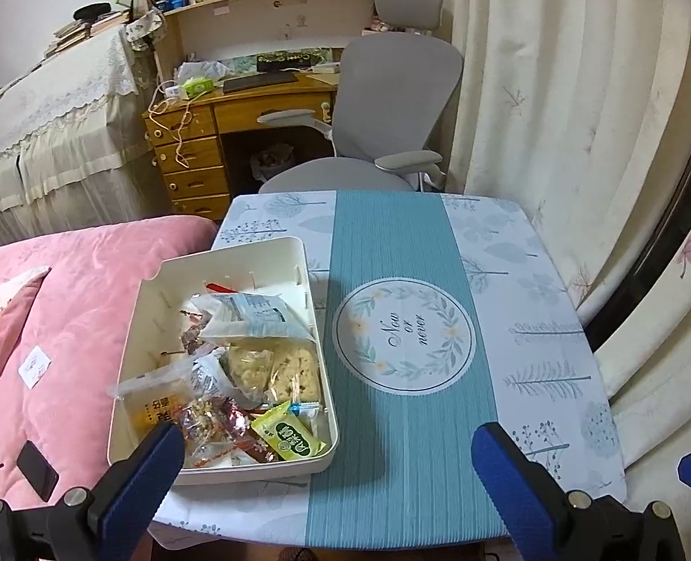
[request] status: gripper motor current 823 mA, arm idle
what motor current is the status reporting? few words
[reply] 823 mA
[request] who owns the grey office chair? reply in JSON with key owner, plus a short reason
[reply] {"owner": null, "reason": "can't tell ownership from a photo"}
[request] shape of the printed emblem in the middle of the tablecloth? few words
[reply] round, like a circle
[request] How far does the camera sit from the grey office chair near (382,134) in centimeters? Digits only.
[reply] 106.3
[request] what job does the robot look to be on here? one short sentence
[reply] It seems to be handling packaged items in a bin on the table, maybe picking or sorting them.
